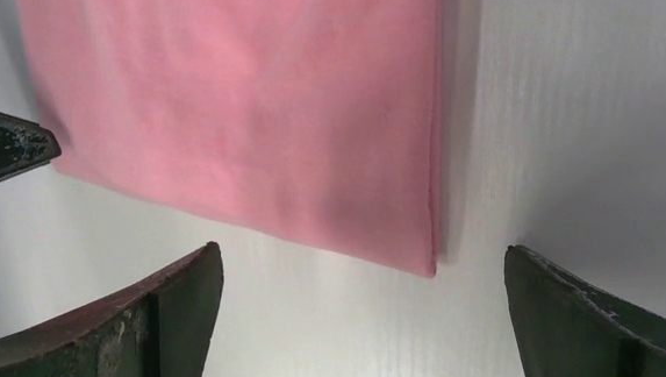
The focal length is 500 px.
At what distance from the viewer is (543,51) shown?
4.89 inches

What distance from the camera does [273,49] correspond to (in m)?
0.176

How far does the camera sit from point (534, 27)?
124 mm

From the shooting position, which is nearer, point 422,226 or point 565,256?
point 565,256

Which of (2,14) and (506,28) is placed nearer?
(506,28)

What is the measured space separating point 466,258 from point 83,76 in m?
0.197

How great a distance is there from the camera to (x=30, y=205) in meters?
0.330

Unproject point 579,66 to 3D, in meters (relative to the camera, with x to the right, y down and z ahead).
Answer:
(0.061, -0.030, 0.120)

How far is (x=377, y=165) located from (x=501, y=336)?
2.65 inches

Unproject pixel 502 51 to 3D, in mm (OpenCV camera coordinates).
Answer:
(45, -36, 130)

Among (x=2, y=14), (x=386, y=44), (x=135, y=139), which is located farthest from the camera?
(x=2, y=14)

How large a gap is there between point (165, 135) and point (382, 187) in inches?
4.24

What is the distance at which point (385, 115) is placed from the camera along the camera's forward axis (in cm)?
15.7

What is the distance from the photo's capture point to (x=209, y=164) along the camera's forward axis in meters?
0.214

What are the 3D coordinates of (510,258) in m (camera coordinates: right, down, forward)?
(0.051, 0.020, 0.139)

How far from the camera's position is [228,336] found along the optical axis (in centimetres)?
24.3

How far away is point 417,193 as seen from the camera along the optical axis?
15.6 cm

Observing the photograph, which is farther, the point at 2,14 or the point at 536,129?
the point at 2,14

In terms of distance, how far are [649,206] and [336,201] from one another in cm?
9.8

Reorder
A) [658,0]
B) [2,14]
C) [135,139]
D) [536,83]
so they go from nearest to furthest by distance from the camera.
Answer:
[658,0], [536,83], [135,139], [2,14]

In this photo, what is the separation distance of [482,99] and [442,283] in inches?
2.43

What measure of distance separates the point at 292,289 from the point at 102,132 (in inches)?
4.86

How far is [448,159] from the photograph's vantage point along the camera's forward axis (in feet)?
0.488
